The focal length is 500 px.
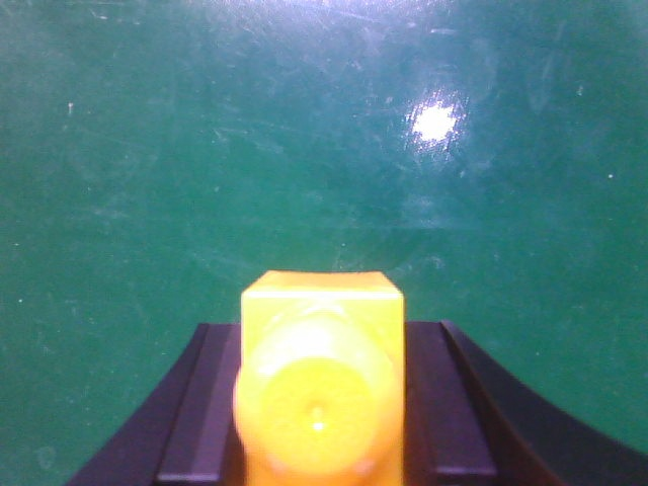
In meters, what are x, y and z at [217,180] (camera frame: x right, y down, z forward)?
(-0.047, -0.020, 0.217)

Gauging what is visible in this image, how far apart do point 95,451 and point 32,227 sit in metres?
0.10

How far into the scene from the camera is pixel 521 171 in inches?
8.23

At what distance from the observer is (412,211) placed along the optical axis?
8.28 inches

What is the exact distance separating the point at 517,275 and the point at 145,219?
0.16 meters

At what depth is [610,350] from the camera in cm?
19.9

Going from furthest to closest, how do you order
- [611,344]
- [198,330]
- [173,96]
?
1. [173,96]
2. [611,344]
3. [198,330]

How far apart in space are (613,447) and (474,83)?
0.17 meters

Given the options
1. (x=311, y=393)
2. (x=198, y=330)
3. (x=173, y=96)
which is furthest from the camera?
(x=173, y=96)

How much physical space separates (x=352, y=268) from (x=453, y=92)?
0.285 feet

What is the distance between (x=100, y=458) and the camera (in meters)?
0.07

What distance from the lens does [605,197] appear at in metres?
0.21

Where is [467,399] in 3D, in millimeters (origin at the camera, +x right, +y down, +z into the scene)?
(26, 31, 90)

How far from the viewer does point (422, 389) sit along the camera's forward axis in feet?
0.31

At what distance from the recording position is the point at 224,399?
0.09 m

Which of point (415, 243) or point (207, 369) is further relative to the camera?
point (415, 243)

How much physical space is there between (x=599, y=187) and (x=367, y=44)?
0.377 ft

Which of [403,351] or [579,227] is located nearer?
[403,351]

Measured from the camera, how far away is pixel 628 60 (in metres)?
0.21

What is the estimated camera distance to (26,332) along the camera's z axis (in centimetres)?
21.4

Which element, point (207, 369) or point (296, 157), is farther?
point (296, 157)

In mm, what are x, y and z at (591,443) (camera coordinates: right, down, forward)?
(37, 30, 70)

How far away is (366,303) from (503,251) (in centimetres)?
12.7
